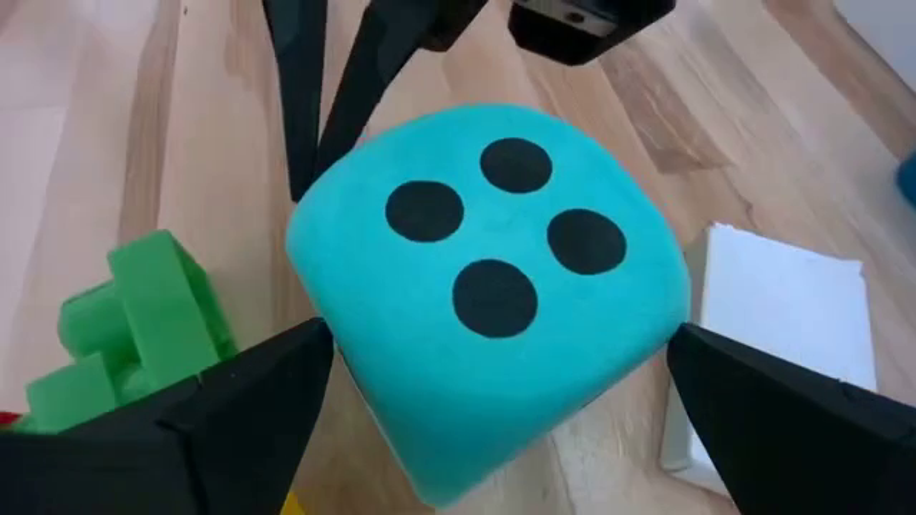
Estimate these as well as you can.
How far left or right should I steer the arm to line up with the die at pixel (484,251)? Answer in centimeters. left: 0.5
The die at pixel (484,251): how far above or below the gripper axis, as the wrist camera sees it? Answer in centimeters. up: 2.3
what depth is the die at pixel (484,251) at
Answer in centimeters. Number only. 9.6
